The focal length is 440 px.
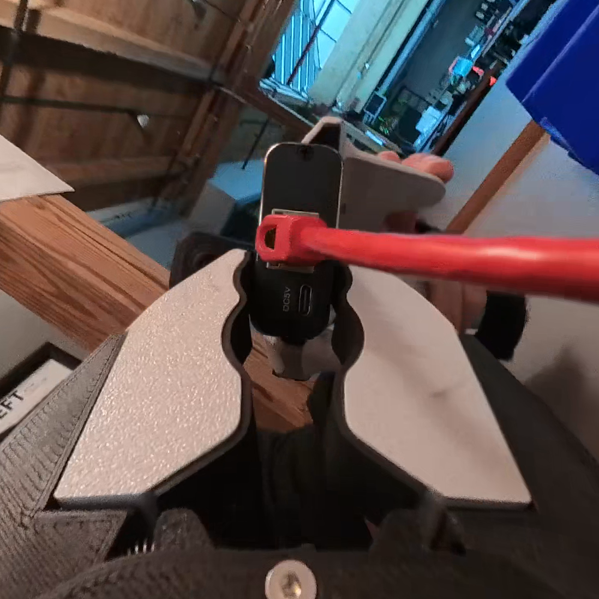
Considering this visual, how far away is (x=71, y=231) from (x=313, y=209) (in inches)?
36.22

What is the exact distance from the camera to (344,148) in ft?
0.554

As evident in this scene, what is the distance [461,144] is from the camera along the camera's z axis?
4.370ft

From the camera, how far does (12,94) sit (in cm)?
307.4

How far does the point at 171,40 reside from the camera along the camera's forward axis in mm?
4223

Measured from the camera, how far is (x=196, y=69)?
4.420m

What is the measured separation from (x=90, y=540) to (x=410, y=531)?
4.3 centimetres

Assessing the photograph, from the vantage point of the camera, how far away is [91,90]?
3722mm

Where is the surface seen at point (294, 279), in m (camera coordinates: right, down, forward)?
(-0.002, -0.006, 0.117)

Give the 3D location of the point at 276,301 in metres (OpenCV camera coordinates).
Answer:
(-0.007, 0.000, 0.120)

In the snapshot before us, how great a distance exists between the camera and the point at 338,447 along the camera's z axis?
0.076 meters

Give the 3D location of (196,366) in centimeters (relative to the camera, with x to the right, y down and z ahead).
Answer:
(-2.0, 1.3, 8.5)

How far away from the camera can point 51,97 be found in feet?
11.082

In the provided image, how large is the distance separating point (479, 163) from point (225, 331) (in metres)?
0.817

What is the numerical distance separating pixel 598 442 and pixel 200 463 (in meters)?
0.199

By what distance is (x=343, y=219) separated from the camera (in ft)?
0.662
